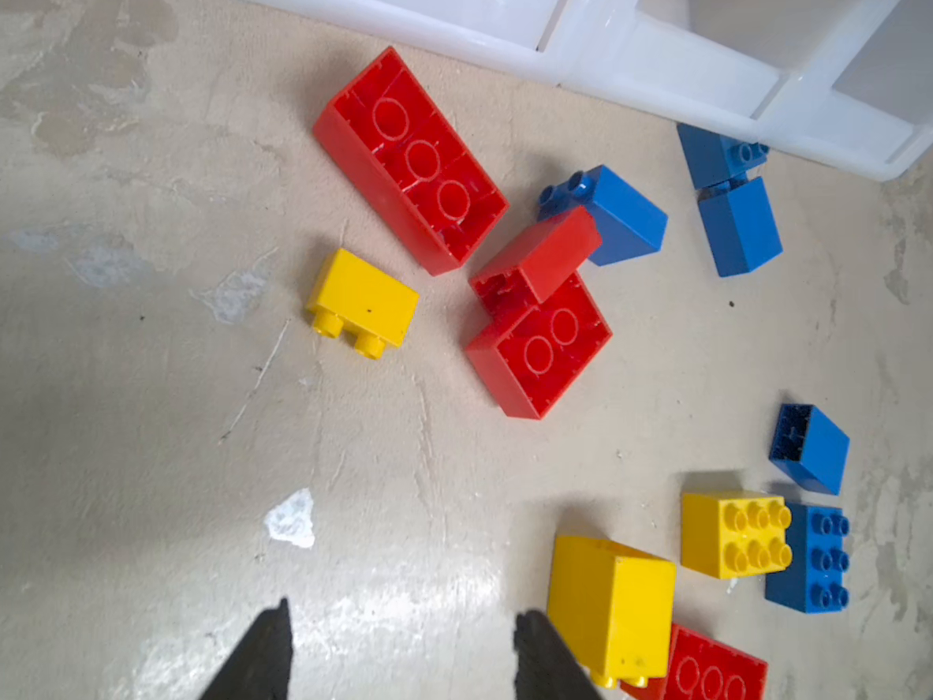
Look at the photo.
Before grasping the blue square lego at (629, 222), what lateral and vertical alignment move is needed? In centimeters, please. right: 8.7 / up: 3.5
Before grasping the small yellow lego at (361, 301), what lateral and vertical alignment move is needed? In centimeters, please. left: 1.3 / up: 2.2
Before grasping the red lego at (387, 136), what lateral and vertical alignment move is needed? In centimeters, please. left: 0.5 / up: 6.6
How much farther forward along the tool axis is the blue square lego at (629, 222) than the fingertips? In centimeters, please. 13.8
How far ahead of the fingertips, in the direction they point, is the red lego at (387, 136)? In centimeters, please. 12.0
